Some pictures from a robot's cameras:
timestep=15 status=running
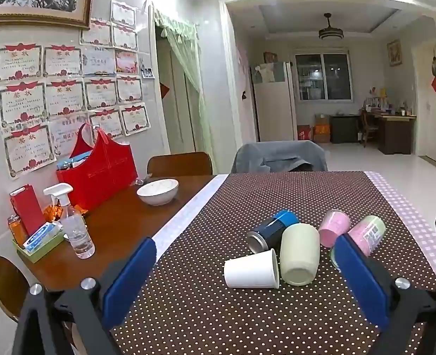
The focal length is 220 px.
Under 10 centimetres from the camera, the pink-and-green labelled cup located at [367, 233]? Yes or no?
no

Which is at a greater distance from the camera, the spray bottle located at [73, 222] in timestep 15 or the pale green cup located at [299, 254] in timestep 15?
the spray bottle

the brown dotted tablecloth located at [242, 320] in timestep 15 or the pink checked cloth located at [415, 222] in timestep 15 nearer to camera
the brown dotted tablecloth

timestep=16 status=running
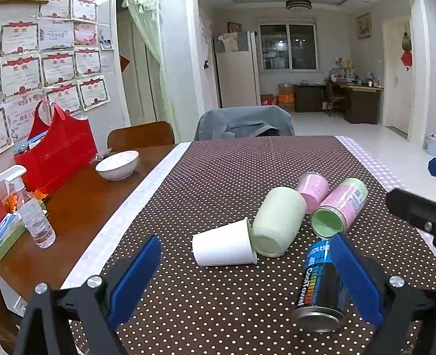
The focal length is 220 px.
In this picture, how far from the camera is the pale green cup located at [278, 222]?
30.6 centimetres

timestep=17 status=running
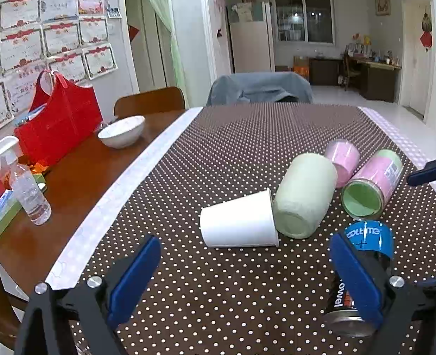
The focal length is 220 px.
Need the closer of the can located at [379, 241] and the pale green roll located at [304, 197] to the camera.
the can

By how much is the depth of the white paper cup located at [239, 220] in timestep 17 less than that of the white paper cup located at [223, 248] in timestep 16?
5.7 centimetres

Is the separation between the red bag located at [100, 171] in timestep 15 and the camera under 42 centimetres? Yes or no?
no

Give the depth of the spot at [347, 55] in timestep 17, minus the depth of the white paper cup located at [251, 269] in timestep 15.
309.5 centimetres

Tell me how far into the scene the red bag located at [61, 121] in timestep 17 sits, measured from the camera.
68.1 centimetres

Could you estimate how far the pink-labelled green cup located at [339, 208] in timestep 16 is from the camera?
30.4 centimetres

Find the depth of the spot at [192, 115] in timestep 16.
250.4 centimetres

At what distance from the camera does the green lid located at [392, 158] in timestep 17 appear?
26.4 centimetres

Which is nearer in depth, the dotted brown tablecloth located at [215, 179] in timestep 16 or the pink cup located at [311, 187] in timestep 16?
the pink cup

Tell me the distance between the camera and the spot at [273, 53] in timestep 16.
430.4 centimetres

